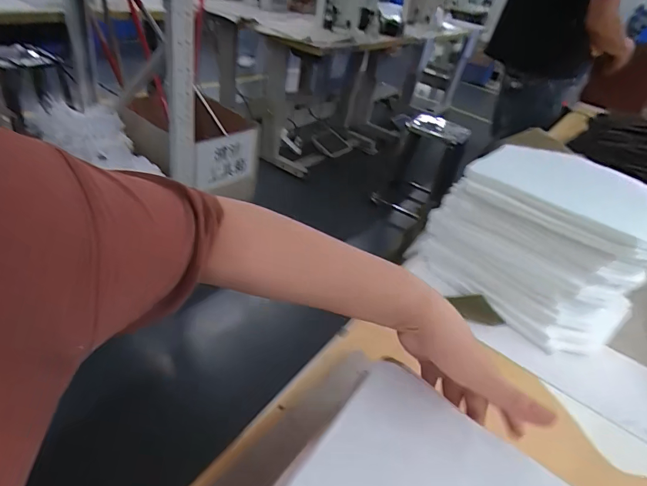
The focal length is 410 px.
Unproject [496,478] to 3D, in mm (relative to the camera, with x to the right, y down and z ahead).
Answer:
(125, 171, 303)

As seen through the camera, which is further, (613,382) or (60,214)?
(613,382)

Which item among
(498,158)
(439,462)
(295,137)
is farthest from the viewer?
(295,137)

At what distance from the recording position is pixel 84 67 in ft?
4.96

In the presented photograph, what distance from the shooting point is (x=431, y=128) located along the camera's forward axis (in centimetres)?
215.6

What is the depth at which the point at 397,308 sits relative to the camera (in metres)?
0.35

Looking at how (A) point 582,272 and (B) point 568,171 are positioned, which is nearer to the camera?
(A) point 582,272

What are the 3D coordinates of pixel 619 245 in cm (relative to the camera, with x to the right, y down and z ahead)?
(32.1, 0.2, 46.3)

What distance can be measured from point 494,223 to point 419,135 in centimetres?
183.2

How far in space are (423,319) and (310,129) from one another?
2.61m

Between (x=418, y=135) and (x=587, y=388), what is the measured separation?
6.217 ft

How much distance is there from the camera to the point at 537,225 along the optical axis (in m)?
0.51

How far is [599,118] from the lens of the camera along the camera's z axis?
118.0 centimetres

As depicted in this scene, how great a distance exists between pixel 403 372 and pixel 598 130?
3.820 ft

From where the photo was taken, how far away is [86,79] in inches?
61.02

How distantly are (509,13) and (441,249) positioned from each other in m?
2.03

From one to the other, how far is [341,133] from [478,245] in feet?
7.69

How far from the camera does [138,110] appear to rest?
149.3cm

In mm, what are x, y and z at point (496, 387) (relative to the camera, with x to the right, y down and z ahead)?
(133, 112, 323)

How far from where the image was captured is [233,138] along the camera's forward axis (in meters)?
1.53

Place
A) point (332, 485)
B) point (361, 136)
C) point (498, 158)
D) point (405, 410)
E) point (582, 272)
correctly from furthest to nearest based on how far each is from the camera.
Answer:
point (361, 136) > point (498, 158) > point (582, 272) > point (405, 410) > point (332, 485)

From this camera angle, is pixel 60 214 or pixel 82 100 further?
pixel 82 100

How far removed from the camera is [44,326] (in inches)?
8.24
